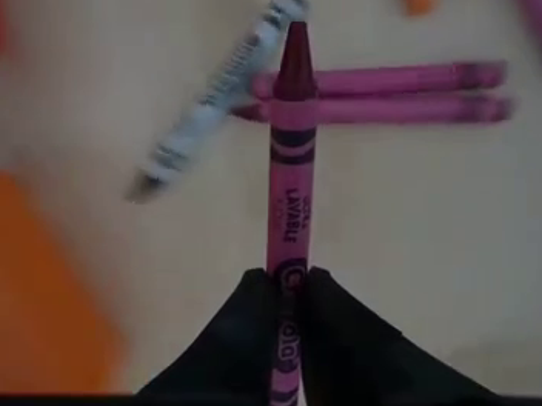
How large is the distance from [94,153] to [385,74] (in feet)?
0.353

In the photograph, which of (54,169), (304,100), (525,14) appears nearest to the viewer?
(304,100)

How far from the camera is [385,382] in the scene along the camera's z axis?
6.2 centimetres

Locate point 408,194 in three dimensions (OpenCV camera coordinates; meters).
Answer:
(0.047, -0.003, 0.176)

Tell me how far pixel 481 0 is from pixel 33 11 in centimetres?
15.6

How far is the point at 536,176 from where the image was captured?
0.171m

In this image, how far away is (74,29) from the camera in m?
0.179

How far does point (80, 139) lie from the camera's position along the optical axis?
18.4 cm

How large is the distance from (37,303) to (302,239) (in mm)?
98

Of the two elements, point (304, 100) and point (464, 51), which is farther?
point (464, 51)

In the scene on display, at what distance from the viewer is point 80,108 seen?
18.3 cm

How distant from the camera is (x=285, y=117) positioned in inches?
3.06

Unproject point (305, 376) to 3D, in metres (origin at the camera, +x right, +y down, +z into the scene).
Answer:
(0.006, 0.033, 0.096)

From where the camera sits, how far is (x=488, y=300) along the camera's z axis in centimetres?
17.9

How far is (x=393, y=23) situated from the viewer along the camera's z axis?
168 mm

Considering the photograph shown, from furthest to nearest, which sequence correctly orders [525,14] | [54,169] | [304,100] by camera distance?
[54,169]
[525,14]
[304,100]

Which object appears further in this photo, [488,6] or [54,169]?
[54,169]

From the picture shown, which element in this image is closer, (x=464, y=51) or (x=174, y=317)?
(x=464, y=51)

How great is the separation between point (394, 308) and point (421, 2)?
104mm

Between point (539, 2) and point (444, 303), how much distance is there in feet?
0.336

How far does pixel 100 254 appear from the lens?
19.0cm

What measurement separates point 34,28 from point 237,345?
6.37 inches

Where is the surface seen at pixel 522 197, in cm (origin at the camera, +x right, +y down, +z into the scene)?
(8.3, -0.2, 17.2)
